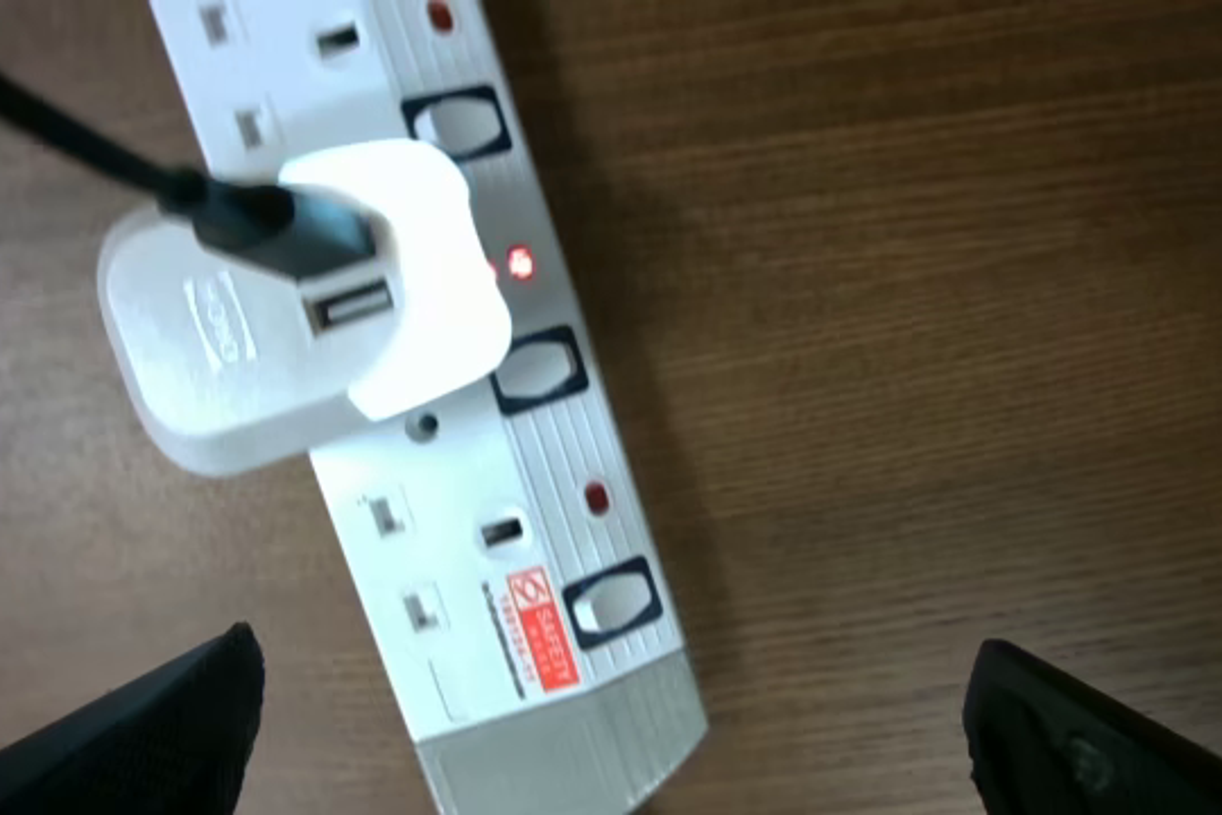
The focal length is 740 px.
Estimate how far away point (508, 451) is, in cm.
15.8
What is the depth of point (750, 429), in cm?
18.1
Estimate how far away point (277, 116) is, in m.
0.153
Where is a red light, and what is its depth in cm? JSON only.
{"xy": [519, 256], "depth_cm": 15.9}
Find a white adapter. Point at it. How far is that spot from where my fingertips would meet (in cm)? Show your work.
Where the fingertips would meet: at (613, 675), depth ~ 9.5 cm
White adapter: at (272, 361), depth ~ 12.2 cm
Ahead = object depth - fingertip depth = 12.2 - 9.5 = 2.7 cm
Right of the fingertips ~ -5.7 cm
Down from the fingertips ~ -4.2 cm
Total distance = sqrt(ahead**2 + right**2 + down**2) = sqrt(2.7**2 + (-5.7)**2 + (-4.2)**2) = 7.6 cm
